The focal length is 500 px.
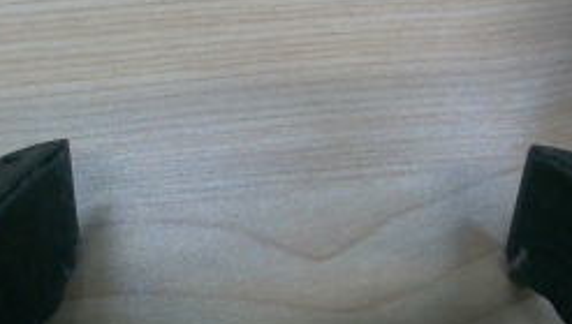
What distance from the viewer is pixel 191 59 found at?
0.131 m

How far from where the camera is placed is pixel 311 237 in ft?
0.377

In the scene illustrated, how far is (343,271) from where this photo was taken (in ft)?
0.369

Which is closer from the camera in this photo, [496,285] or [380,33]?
[496,285]

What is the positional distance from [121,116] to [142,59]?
18 mm

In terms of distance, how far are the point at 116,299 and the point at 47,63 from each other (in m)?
0.065

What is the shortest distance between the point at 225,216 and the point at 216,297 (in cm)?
1.8

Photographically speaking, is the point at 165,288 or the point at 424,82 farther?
the point at 424,82

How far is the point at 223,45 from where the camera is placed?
134 mm

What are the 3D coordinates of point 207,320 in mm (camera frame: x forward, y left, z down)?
(106, 17, 33)

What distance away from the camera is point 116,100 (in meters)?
0.125

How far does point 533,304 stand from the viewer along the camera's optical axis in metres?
0.112

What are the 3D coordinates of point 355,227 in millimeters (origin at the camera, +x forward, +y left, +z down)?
(117, -16, 15)

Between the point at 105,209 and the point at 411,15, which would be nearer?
the point at 105,209

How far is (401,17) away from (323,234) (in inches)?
2.65

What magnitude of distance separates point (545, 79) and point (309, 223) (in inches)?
2.98

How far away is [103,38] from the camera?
0.432 ft

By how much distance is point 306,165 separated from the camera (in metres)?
0.122

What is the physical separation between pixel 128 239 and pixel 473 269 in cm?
7.7

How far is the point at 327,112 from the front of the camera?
12.8 cm

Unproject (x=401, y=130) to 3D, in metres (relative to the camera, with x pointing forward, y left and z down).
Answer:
(0.128, -0.028, -0.008)
